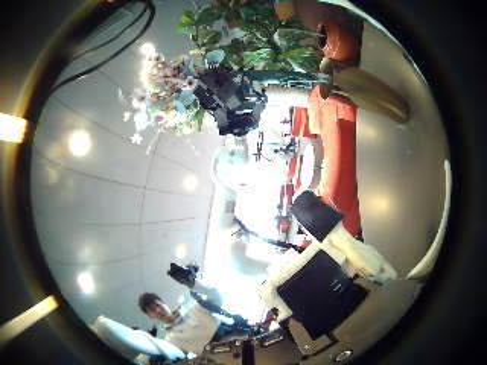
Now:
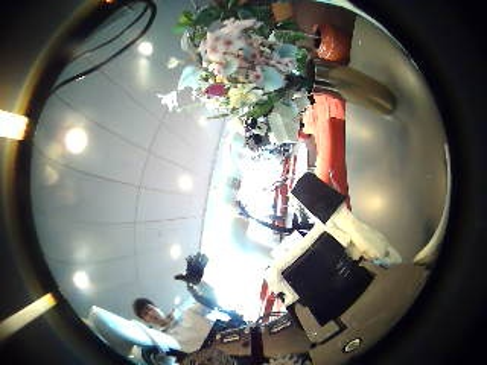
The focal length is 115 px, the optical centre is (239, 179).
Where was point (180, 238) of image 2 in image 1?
[185, 238]
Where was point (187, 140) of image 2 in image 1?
[192, 141]
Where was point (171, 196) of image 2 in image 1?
[175, 197]
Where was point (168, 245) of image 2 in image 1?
[172, 246]
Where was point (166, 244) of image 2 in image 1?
[171, 244]
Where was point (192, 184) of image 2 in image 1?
[196, 185]
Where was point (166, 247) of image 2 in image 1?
[171, 247]
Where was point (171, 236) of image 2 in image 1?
[175, 236]
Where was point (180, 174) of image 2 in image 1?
[183, 174]
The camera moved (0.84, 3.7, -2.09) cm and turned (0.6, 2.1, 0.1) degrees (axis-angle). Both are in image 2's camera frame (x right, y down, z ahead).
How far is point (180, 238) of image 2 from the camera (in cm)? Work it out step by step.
In image 1: (185, 238)
Lens distortion: too large to triangulate
Estimated depth ≈ 234.1 cm
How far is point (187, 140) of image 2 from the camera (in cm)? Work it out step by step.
In image 1: (192, 141)
Lens distortion: small
With the camera's turn undone = (192, 141) rotated by (-0.6, -2.1, -0.1) degrees = (187, 142)
Parallax in y = 142 − 140 = 2 px, too small to triangulate
Estimated depth ≈ 240.2 cm
